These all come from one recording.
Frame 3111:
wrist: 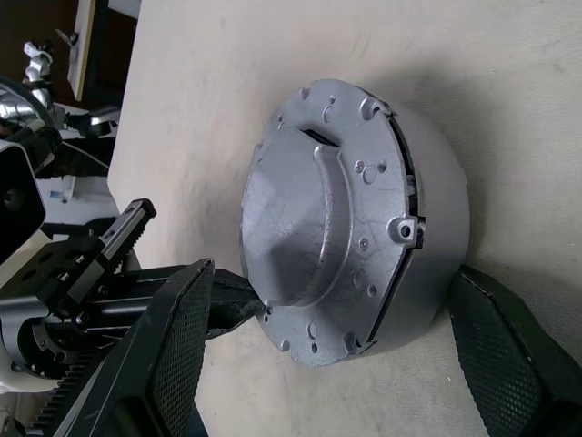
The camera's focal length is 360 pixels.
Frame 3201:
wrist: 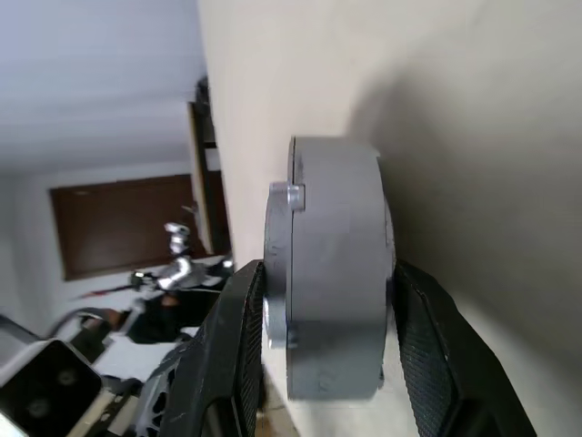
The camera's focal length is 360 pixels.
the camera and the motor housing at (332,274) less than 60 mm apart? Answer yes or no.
no
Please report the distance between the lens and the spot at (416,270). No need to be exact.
around 84 mm
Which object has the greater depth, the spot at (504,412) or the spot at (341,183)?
the spot at (341,183)
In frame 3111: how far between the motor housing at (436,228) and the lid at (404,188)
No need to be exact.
around 14 mm
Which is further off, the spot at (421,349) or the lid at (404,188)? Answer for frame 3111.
the spot at (421,349)
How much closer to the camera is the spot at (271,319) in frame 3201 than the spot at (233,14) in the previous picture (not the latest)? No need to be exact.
174 mm
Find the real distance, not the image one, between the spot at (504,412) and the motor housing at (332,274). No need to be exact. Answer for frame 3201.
around 40 mm
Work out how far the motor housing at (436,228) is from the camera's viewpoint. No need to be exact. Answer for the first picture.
around 86 mm
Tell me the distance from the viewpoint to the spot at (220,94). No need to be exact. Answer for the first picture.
around 263 mm
